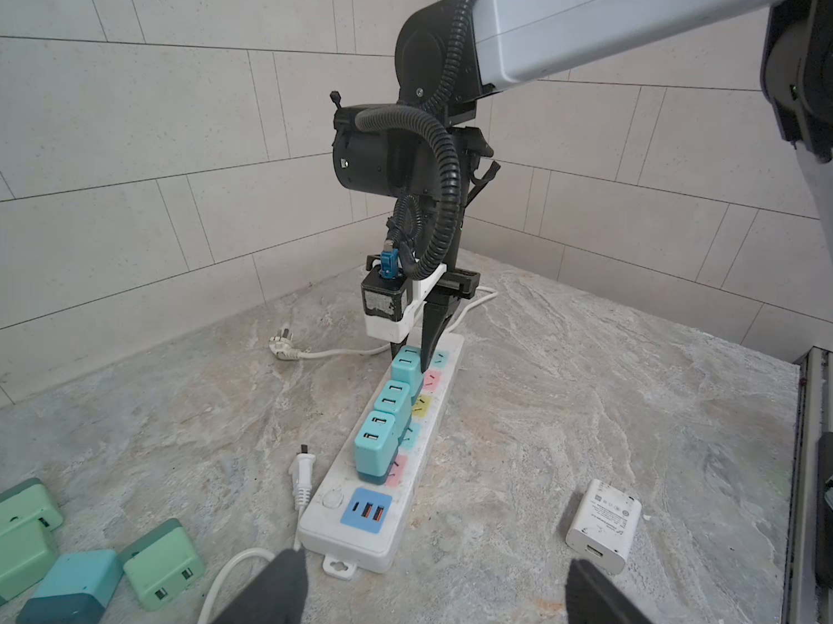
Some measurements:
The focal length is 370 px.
forward gripper travel left to the white charger block at <600, 534> - 0.15 meters
the power strip left/right of gripper - left
the light blue socket block at <377, 439> distance from fingertips - 0.22 meters
the white charger block at <600, 534> side-to-side offset from the jaws - 0.13 meters right
approach-axis distance from the gripper tips to the power strip - 0.14 meters
